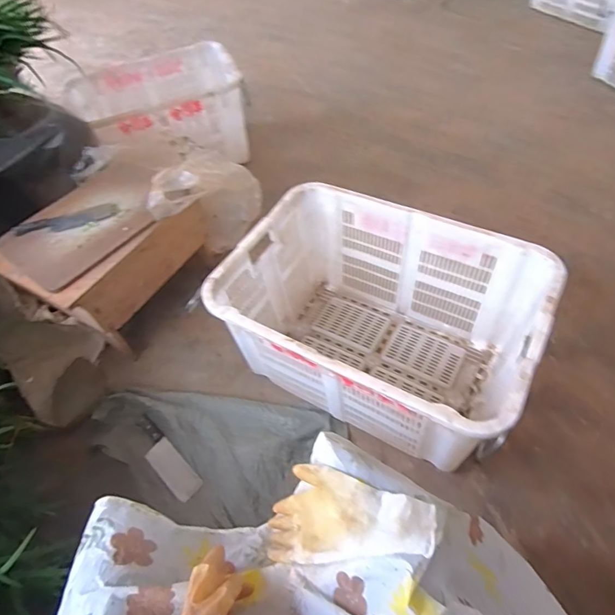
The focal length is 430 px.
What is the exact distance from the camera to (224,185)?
1.240 meters

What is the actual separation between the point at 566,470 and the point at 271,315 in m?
0.798

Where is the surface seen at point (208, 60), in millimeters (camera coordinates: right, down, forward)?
(-410, -1026, 1763)

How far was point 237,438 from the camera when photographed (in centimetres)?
105.7

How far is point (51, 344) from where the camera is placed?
1.214 metres

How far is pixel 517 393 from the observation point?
736 millimetres

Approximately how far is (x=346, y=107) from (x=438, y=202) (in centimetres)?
75.7

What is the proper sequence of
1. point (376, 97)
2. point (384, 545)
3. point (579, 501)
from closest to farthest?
point (384, 545) → point (579, 501) → point (376, 97)

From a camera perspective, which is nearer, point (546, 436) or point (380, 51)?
point (546, 436)

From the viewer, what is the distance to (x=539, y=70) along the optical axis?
202.2 cm

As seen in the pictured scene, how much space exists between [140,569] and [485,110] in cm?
208.0

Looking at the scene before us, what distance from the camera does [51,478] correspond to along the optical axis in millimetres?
1060

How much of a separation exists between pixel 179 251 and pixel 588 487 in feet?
3.860

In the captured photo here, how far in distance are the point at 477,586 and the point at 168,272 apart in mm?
1028

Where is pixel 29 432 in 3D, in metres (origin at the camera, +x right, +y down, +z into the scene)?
(-0.706, 0.317, 1.093)

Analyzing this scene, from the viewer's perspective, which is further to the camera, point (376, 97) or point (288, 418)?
point (376, 97)

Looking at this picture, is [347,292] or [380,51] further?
[380,51]

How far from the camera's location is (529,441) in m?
1.018

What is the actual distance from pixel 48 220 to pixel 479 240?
44.46 inches

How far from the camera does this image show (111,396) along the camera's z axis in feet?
3.816

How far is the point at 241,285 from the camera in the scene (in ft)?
3.494

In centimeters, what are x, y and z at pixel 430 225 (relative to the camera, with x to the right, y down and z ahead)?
(29.5, -19.7, 102.7)

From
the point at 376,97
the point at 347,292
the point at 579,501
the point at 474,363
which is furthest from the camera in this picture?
the point at 376,97
